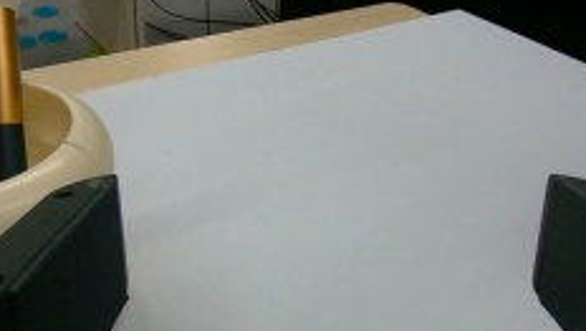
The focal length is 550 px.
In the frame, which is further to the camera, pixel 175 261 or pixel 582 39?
pixel 582 39

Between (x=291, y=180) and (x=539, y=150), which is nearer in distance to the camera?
(x=291, y=180)

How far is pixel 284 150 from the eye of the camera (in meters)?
0.383

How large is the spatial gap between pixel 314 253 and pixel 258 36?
0.343 meters

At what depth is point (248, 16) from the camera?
2158mm

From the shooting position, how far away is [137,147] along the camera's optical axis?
1.206 ft

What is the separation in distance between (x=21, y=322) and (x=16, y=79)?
0.179m

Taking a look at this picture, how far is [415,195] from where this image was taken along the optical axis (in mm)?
358

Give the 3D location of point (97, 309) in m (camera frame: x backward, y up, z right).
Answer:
(-0.085, -0.022, -0.030)

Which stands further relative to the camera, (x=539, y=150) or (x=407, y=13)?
(x=407, y=13)

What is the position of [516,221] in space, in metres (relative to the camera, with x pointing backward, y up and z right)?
(-0.346, -0.035, 0.141)

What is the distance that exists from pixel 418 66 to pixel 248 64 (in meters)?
0.161

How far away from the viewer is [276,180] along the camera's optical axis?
355 millimetres

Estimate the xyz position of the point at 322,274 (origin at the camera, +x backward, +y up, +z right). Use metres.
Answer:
(-0.292, -0.058, 0.015)

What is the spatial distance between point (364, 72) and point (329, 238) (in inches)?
8.98

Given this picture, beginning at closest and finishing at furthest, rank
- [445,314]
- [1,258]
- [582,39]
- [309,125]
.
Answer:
[1,258]
[445,314]
[309,125]
[582,39]

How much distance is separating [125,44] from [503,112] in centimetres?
156.6

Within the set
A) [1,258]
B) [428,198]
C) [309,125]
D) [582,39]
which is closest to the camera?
[1,258]

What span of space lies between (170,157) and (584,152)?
0.311 m

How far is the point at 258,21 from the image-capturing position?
214.8 centimetres

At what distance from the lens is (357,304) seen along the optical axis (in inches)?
10.94

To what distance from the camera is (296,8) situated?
158.0 centimetres

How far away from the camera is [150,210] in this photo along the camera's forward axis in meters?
0.318
